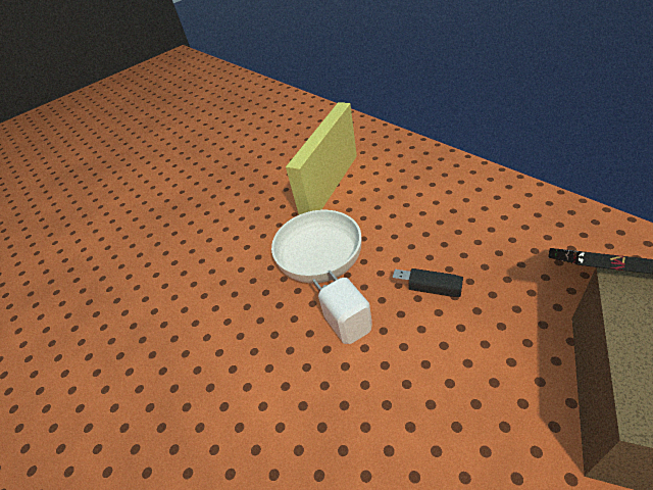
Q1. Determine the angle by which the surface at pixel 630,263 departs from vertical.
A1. 46°

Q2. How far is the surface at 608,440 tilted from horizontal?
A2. 90°

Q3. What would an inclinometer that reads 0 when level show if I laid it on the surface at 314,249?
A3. 0°

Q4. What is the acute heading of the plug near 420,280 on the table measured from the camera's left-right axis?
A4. 19°

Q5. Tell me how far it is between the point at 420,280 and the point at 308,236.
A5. 105 millimetres

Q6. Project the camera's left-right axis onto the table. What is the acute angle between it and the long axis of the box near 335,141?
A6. 65°

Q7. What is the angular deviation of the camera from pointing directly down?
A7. 45°

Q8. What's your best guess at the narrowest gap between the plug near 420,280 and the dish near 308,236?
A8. 29 millimetres

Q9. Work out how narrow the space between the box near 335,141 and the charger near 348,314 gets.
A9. 79 millimetres

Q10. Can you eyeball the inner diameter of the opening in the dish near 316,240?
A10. 67 millimetres

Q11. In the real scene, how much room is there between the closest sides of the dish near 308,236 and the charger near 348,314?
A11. 4 millimetres

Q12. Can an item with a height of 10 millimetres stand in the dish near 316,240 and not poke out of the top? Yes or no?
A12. yes

